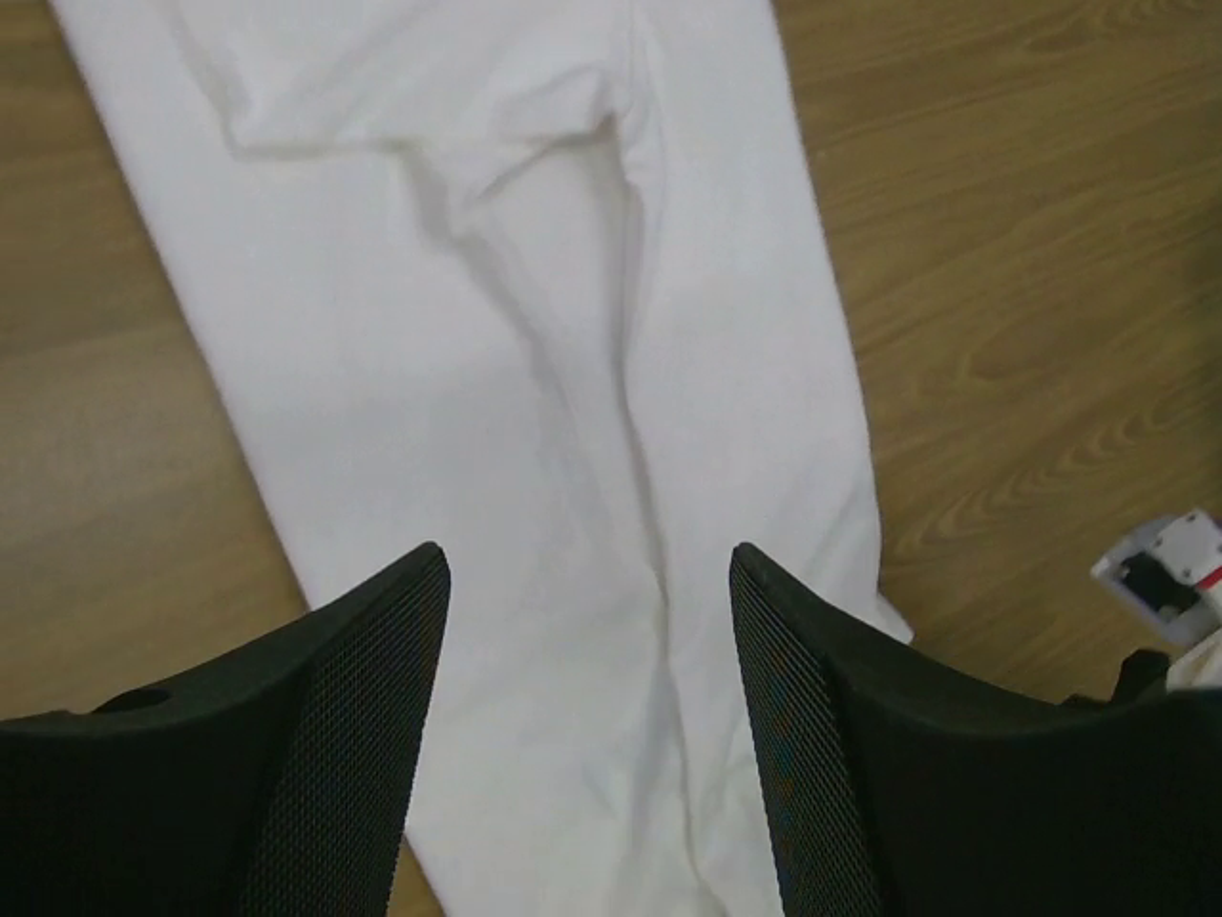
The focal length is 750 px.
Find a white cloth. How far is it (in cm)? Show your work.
Location: (493, 253)
Edge pixels: (261, 492), (851, 355)
Size in pixels = √((851 − 261)² + (492 − 355)²) = 606 px
True size ≈ 25.9 cm
Depth = focal length × true size / size in pixels = 750 × 25.9 / 606 = 32.1 cm
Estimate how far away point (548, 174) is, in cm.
29.8
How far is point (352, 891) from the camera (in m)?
0.096
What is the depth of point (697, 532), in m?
0.327
